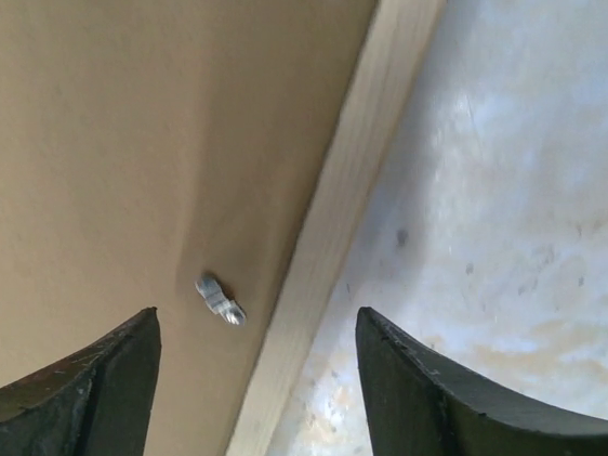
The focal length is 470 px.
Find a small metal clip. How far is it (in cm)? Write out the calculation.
Location: (224, 305)
Endpoints: (199, 278), (240, 324)
Apparent span = sqrt((240 - 199)^2 + (324 - 278)^2) = 62 px
Real span ≈ 2.3 cm
Distance from the camera = focal length * real span / apparent span = 470 * 2.3 / 62 = 17.4 cm
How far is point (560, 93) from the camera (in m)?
0.129
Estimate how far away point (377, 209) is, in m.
0.152
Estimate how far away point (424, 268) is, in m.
0.159
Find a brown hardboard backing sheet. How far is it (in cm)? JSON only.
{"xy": [70, 138], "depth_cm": 15.0}
